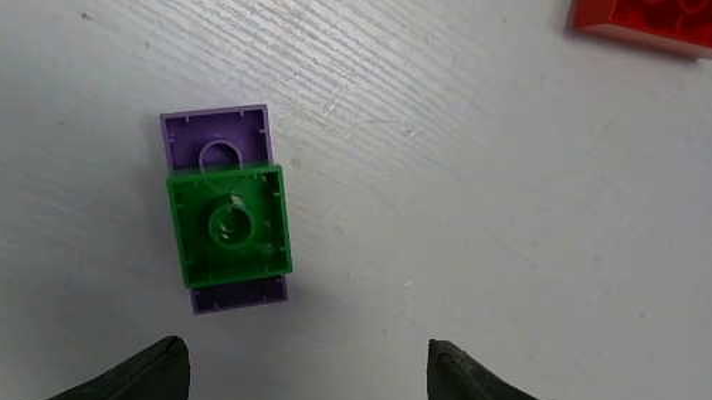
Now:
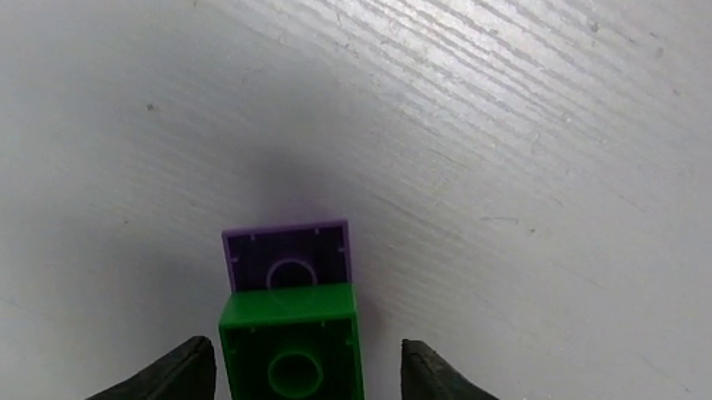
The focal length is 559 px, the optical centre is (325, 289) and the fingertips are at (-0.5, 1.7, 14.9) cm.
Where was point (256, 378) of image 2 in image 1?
[196, 233]
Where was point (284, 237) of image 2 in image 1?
[213, 120]
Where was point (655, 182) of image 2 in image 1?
[495, 91]
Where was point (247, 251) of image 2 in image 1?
[181, 132]
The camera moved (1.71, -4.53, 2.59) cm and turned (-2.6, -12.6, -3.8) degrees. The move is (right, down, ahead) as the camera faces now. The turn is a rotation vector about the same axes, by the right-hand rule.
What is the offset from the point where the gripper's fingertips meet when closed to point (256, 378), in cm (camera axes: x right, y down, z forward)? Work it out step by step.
In image 1: (196, 233)
Lens distortion: small
Corrected for the turn = (196, 233) rotated by (2.6, 12.6, 3.8) degrees = (325, 205)
Shift in y = 205 − 378 = -173 px
Pixels from centre = 205 − 289 = -84 px
Depth = (focal length × move down − pixels from centre × move ahead) / shift = (559 × (-4.53) − (-84) × 2.59) / (-173) = (-2532.27 − (-217.56)) / (-173) = -2314.71 / (-173) = 13.4 cm
Right of the camera = (x − centre x) × depth / focal length = (256 − 325) × 13.4 / 559 = -1.7 cm
Down from the camera = (y − centre y) × depth / focal length = (378 − 289) × 13.4 / 559 = 2.1 cm
Offset = (right, down, depth) − fingertips = (-1.7, 2.1, 13.4) − (-0.5, 1.7, 14.9) = (-1.2, 0.4, -1.5) cm
Would the fingertips close on that exact spot? yes
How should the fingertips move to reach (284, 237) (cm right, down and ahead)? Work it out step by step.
In image 1: (213, 120)
Lens distortion: small
Corrected for the turn = (213, 120) rotated by (2.6, 12.6, 3.8) degrees = (349, 92)
Shift in y = 92 − 237 = -145 px
Pixels from centre = 92 − 289 = -197 px
Depth = (focal length × move down − pixels from centre × move ahead) / shift = (559 × (-4.53) − (-197) × 2.59) / (-145) = (-2532.27 − (-510.23)) / (-145) = -2022.04 / (-145) = 13.9 cm
Right of the camera = (x − centre x) × depth / focal length = (284 − 325) × 13.9 / 559 = -1.0 cm
Down from the camera = (y − centre y) × depth / focal length = (237 − 289) × 13.9 / 559 = -1.3 cm
Offset = (right, down, depth) − fingertips = (-1.0, -1.3, 13.9) − (-0.5, 1.7, 14.9) = (-0.5, -3.0, -1.0) cm
Would the fingertips close on that exact spot? no
